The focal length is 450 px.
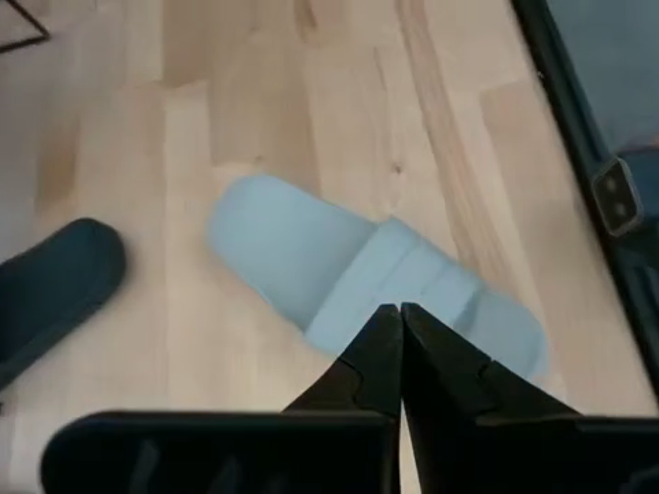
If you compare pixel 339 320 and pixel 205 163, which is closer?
pixel 339 320

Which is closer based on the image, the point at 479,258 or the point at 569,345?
the point at 569,345

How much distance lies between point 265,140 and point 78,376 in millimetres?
253

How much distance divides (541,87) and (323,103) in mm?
185

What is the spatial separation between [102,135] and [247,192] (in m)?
0.18

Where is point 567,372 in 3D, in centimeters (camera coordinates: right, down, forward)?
(15.9, 8.4, 28.9)

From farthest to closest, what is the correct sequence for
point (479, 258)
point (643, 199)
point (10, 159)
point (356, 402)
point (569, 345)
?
1. point (10, 159)
2. point (479, 258)
3. point (569, 345)
4. point (643, 199)
5. point (356, 402)

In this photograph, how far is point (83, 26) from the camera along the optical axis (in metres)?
0.51

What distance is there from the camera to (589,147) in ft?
1.07

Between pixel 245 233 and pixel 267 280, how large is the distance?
47mm

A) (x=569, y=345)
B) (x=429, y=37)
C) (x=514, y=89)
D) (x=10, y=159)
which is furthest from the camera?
(x=10, y=159)

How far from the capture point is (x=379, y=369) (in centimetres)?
7.1

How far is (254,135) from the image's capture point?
40.6cm

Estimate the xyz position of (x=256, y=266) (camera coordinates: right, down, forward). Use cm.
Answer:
(-5.9, 1.6, 36.0)

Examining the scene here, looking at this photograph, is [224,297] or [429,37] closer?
[224,297]

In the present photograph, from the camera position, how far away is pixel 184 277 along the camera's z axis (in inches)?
14.83

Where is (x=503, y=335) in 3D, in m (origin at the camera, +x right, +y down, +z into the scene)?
(0.121, 0.062, 0.303)

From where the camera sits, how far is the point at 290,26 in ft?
1.44

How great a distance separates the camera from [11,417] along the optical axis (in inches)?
14.69

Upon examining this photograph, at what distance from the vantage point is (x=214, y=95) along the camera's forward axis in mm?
431

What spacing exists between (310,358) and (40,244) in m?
0.25

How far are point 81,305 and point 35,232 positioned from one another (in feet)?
0.39

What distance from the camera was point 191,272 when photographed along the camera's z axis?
377 mm
